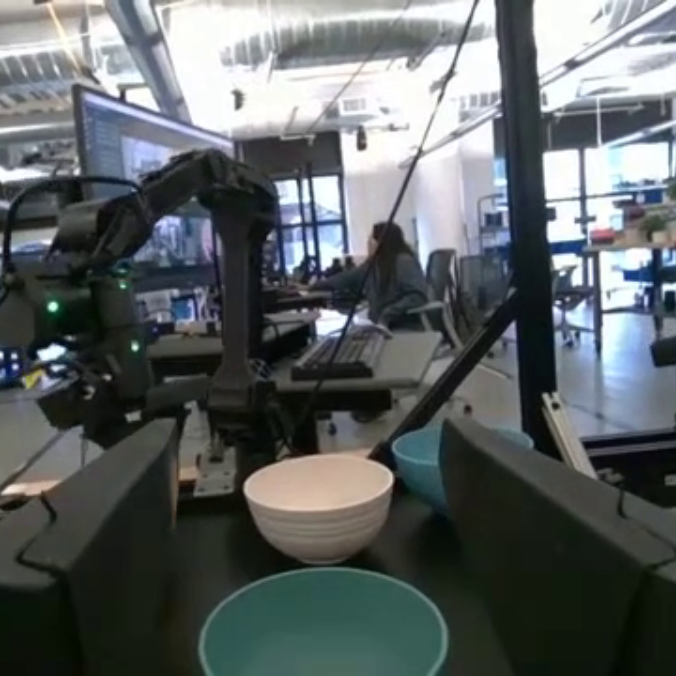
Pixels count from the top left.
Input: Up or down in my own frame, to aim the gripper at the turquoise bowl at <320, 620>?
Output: down
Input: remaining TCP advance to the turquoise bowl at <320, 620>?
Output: 244 mm
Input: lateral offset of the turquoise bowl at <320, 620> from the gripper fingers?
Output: right 35 mm
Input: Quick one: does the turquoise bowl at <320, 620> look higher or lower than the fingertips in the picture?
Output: lower
